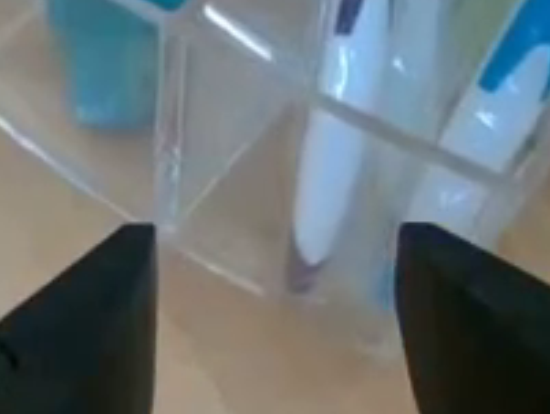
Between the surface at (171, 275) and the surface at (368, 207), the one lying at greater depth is the surface at (171, 275).
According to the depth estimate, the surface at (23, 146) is 21 cm from the camera.
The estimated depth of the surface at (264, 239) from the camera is 20 cm.
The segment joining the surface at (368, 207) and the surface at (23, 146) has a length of 9 cm.
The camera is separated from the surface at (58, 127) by 21 cm.
